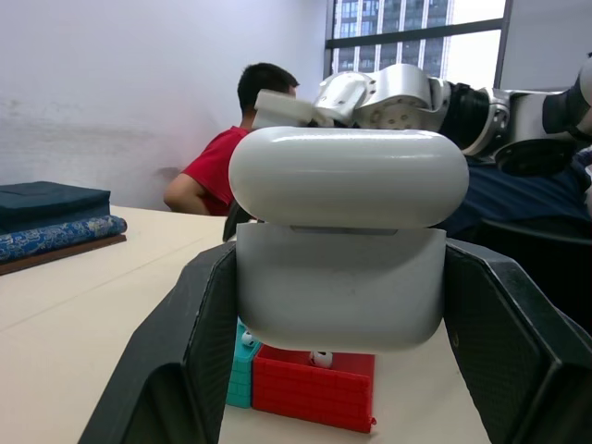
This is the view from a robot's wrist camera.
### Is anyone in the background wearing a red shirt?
Yes, a person with short dark hair is wearing a red shirt.

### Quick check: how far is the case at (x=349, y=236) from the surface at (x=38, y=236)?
57.0 cm

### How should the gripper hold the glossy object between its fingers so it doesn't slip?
Keep a firm but gentle grip on both sides, since its smooth surface could slide.

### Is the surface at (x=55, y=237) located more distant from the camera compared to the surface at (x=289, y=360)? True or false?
True

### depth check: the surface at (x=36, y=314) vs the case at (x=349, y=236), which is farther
The surface at (x=36, y=314)

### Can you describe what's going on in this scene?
A dark two-fingered gripper holds a glossy white object with a rounded top above a pale table. Red and teal containers sit on the table below it, and some folded cloth-like items lie to the left. Behind them are a person, a white and black robot arm, and a window looking out on a tall building.

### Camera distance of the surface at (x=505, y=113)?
32.4 cm

